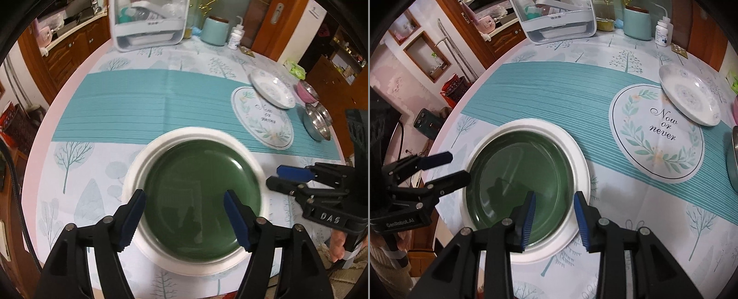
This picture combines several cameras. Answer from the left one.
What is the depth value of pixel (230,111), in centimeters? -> Approximately 29 centimeters.
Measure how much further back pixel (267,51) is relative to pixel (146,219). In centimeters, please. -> The gap is 36 centimeters.
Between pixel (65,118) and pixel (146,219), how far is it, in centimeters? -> About 28 centimeters, straight-line.
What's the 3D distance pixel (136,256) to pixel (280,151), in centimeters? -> Somewhere around 34 centimeters.
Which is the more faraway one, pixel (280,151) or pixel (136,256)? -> Probably pixel (280,151).
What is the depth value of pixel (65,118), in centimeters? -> 23 centimeters.
